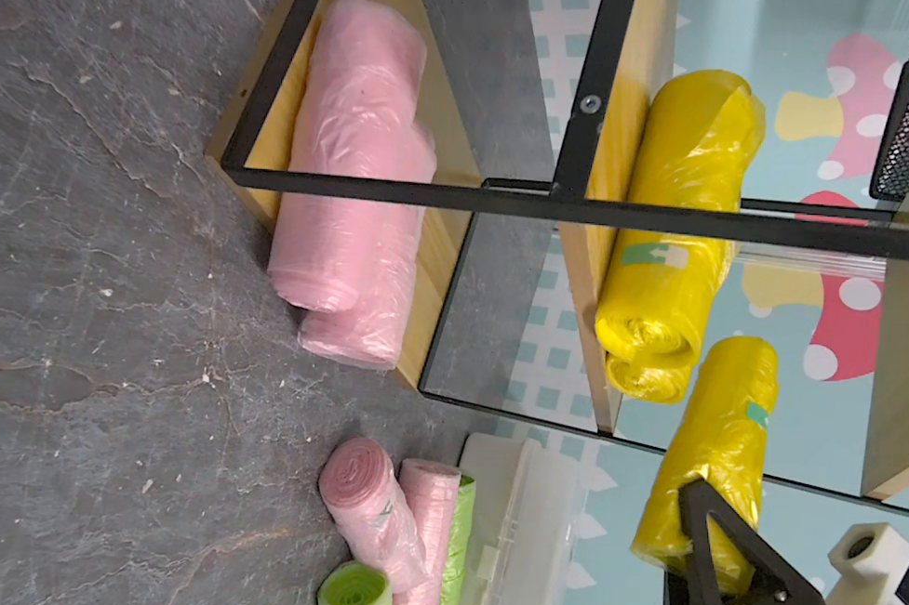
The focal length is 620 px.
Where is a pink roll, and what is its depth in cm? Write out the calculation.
Location: (357, 485)
Edge pixels: (339, 530), (407, 504)
Apparent size = √((407 - 339)² + (530 - 504)²) = 73 px
True size ≈ 5.1 cm
Depth = focal length · true size / apparent size = 620 · 5.1 / 73 = 43.3 cm
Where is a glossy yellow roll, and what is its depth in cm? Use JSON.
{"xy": [717, 443], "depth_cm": 36.5}
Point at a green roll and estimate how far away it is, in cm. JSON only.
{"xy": [352, 598], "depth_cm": 46.1}
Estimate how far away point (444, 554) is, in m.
0.553
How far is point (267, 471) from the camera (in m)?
0.375
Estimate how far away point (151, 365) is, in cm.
28.1
